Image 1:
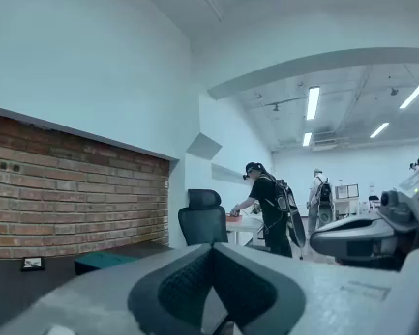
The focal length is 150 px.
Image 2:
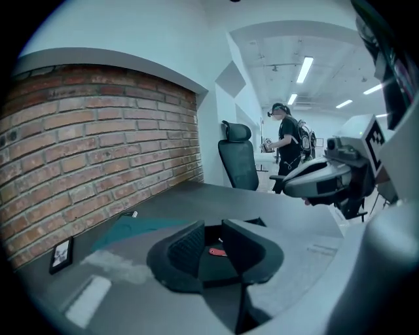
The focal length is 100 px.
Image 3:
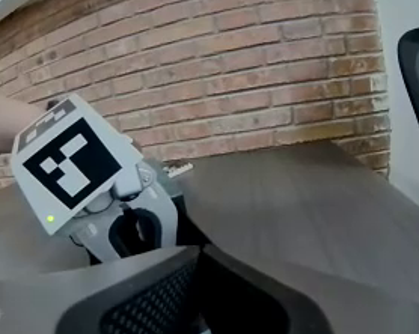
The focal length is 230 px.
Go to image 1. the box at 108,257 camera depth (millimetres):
485
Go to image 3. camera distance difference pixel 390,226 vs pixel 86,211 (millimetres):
70
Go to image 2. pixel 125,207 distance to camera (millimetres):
352
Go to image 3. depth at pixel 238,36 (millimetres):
549
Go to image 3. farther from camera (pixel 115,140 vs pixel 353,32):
pixel 353,32
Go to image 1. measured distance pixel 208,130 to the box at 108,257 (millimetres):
1104
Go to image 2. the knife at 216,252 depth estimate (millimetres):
195
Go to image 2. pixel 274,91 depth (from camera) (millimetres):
2626
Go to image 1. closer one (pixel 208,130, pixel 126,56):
pixel 126,56
